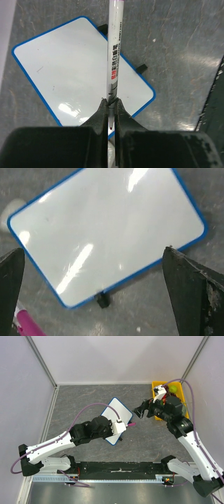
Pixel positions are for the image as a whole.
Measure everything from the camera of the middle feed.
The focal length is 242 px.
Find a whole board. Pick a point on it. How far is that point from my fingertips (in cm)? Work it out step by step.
Where the fingertips would meet: pixel (93, 254), depth ≈ 14.9 cm
Whole board: pixel (110, 211), depth ≈ 41.3 cm
Forward = object depth − fingertip depth = 41.3 − 14.9 = 26.4 cm
Right of the fingertips ≈ 2.6 cm
Down from the fingertips ≈ -4.0 cm
Distance = √(forward² + right² + down²) = √(26.4² + 2.6² + (-4.0)²) = 26.8 cm
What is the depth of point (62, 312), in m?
0.484
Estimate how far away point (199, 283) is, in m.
0.098
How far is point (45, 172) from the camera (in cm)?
64.8
